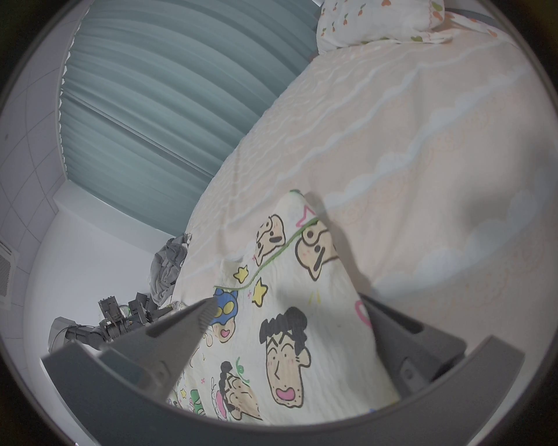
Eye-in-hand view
Which one is farther, camera-wise: pixel (x=326, y=173) or pixel (x=251, y=358)?
A: pixel (x=326, y=173) B: pixel (x=251, y=358)
=> A: pixel (x=326, y=173)
what is distance between pixel (x=241, y=307) and pixel (x=326, y=173)
A: 32.9 centimetres B: 15.2 centimetres
=> B: 15.2 centimetres
Check which of pixel (x=370, y=158) and pixel (x=265, y=219) is farther from the camera.
A: pixel (x=265, y=219) B: pixel (x=370, y=158)
=> A: pixel (x=265, y=219)
From where the camera stands, is pixel (x=237, y=111) or pixel (x=344, y=91) closer?
A: pixel (x=344, y=91) B: pixel (x=237, y=111)
=> A: pixel (x=344, y=91)
Estimate the distance between the camera and pixel (x=241, y=307).
A: 8.0 centimetres B: 13.4 centimetres C: 4.8 centimetres D: 2.9 centimetres
=> B: 13.4 centimetres
Can you measure pixel (x=370, y=158) to pixel (x=265, y=219)?
A: 19.7 centimetres B: 12.5 centimetres
=> B: 12.5 centimetres
